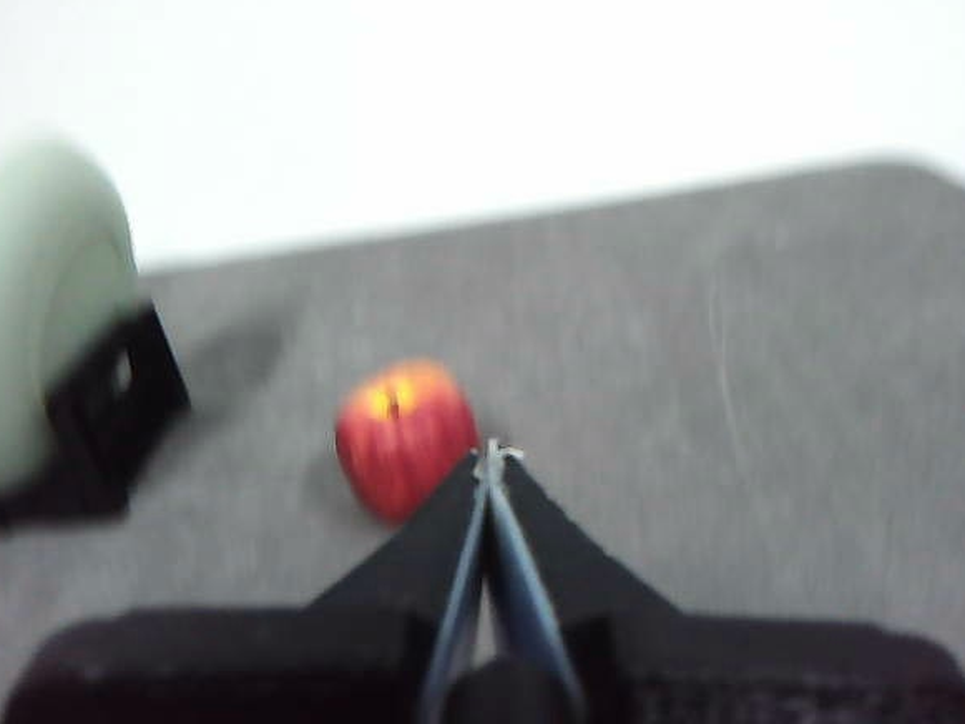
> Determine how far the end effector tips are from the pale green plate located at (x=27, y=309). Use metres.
Around 0.334 metres
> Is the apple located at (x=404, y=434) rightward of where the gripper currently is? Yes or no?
No
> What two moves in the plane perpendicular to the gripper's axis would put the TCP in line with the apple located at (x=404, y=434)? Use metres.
Left by 0.045 metres / down by 0.111 metres
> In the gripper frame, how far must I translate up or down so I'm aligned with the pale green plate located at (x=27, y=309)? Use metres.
Down by 0.056 metres
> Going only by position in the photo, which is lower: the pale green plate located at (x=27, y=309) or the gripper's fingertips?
The gripper's fingertips
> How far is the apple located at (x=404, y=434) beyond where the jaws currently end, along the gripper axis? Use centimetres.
Around 20.7 centimetres
